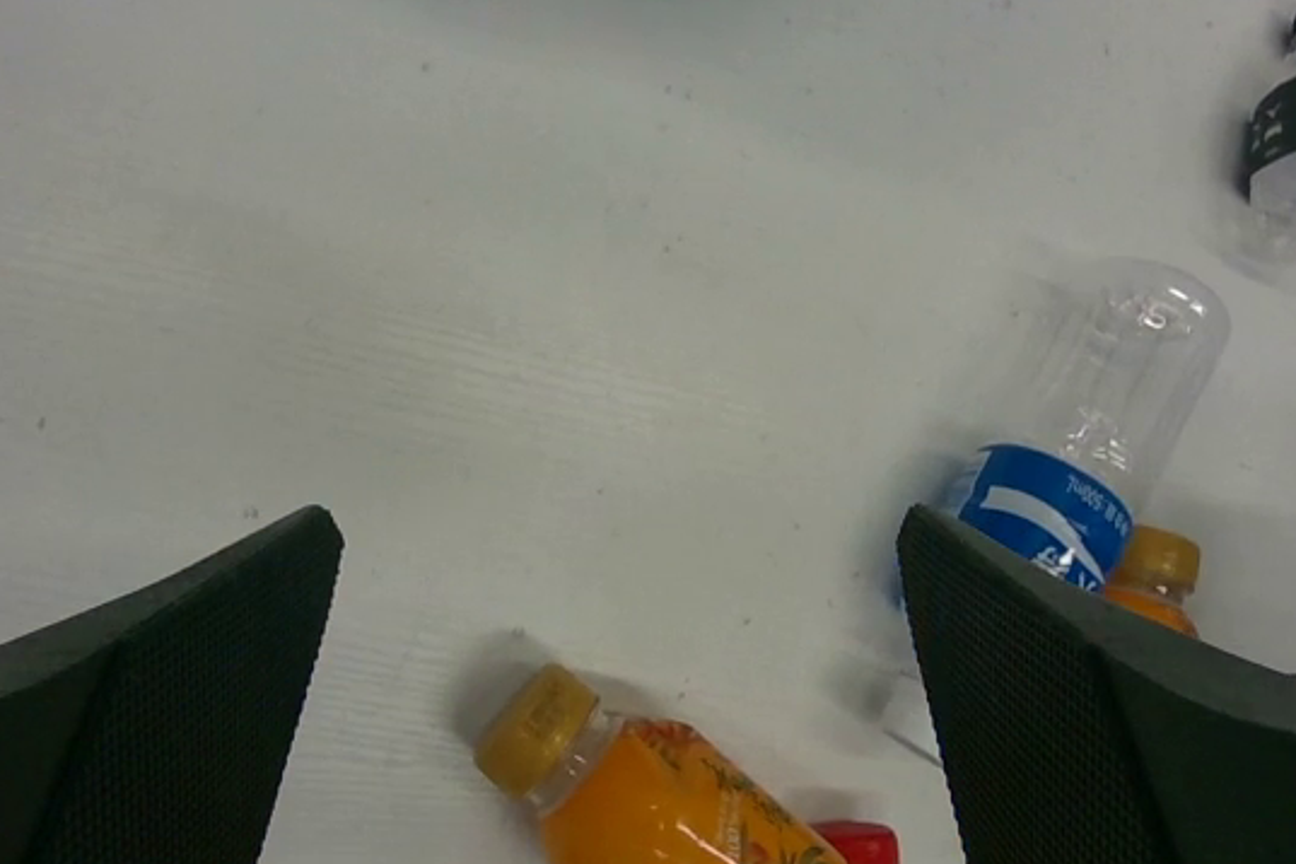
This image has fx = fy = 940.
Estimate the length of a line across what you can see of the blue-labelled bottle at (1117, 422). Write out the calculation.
True span ≈ 7.4 cm
Opposite edges: (1024, 371), (1170, 451)
Span in the image = √((1170 - 1024)² + (451 - 371)²) = 166 px
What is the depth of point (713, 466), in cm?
34.3
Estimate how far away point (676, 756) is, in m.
0.286
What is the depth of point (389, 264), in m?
0.301
